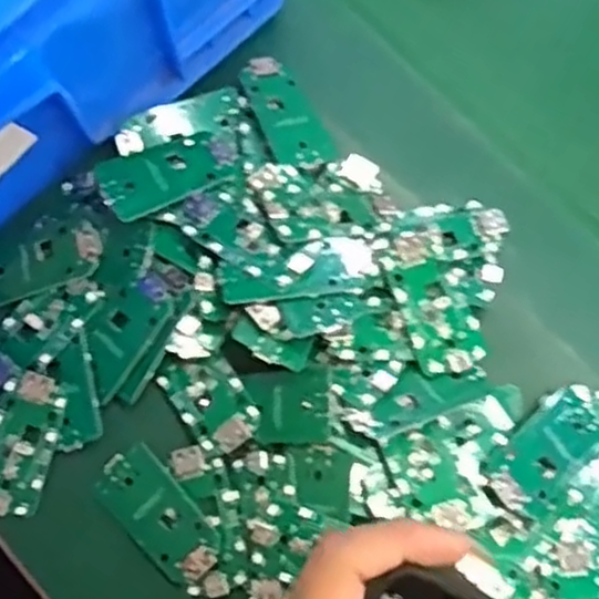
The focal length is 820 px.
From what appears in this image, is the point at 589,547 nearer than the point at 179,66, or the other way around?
the point at 589,547

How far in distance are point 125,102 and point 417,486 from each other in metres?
0.226

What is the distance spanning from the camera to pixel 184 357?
0.369m

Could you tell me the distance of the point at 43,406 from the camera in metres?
0.366

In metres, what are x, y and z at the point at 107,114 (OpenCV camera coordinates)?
(-0.092, -0.089, 0.394)

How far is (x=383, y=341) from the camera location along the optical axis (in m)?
0.361

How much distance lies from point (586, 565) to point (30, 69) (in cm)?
29.0

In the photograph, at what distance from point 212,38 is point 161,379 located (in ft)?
0.544

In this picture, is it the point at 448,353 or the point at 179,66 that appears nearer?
the point at 448,353

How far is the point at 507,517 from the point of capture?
1.120ft

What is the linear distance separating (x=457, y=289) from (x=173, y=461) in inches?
5.90

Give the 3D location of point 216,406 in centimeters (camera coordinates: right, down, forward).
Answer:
(-3.7, 4.8, 36.5)

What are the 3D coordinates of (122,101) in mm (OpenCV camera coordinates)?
(-86, -96, 396)

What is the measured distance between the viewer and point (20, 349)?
1.230 ft

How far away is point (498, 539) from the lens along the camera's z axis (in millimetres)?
341

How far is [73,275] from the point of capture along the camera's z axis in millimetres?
376

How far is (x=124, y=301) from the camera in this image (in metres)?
0.370

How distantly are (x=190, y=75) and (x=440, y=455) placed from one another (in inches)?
8.47

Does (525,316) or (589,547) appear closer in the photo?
(589,547)

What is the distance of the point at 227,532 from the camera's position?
0.356 meters

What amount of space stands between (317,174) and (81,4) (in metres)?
0.133
